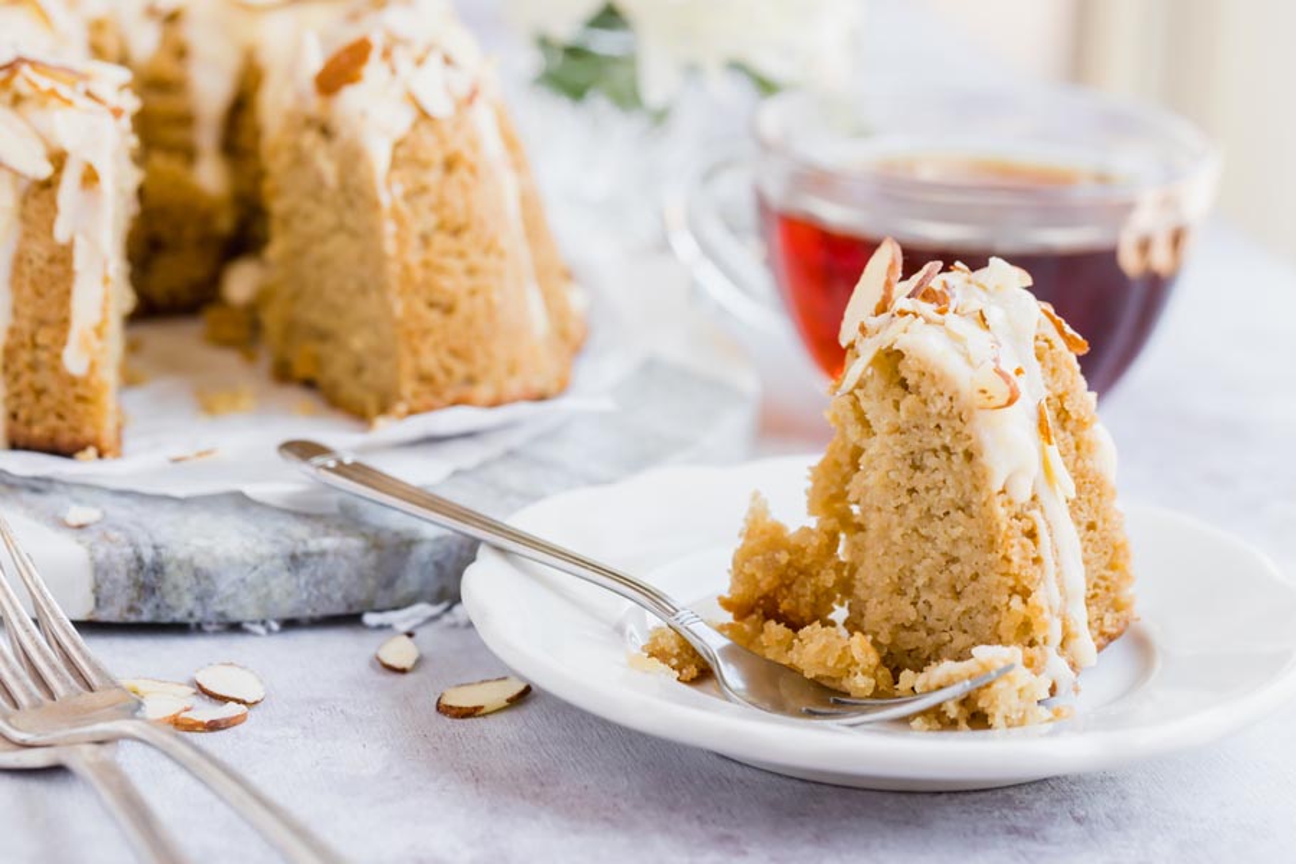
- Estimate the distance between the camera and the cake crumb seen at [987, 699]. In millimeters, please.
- 442 millimeters.
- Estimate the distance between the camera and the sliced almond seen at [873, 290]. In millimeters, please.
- 469 millimeters.
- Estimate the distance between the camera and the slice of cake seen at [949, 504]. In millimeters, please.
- 458 millimeters.
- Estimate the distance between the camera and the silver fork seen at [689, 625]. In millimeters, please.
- 467 millimeters.
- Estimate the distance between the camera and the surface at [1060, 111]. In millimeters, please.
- 673 millimeters.
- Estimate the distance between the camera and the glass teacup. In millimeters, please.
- 584 millimeters.
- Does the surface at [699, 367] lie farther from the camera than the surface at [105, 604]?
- Yep.
